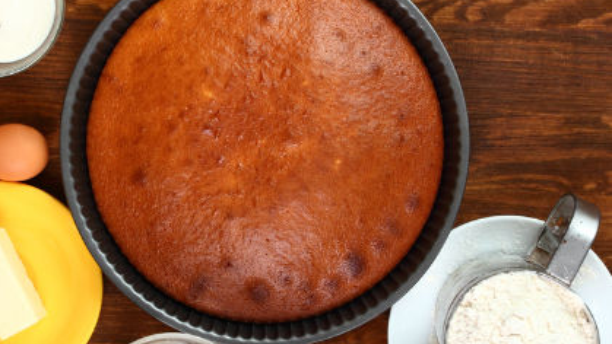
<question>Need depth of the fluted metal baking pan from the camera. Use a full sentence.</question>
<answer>From where the picture was taken, the fluted metal baking pan is about 24.4 inches away.</answer>
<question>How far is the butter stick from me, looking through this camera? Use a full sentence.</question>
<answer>The camera depth at the butter stick is 26.8 inches.</answer>
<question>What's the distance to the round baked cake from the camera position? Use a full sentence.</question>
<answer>The round baked cake is at a depth of 23.9 inches.</answer>
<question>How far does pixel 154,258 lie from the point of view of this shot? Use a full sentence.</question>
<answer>The estimated depth of pixel 154,258 from the camera is 24.5 inches.</answer>
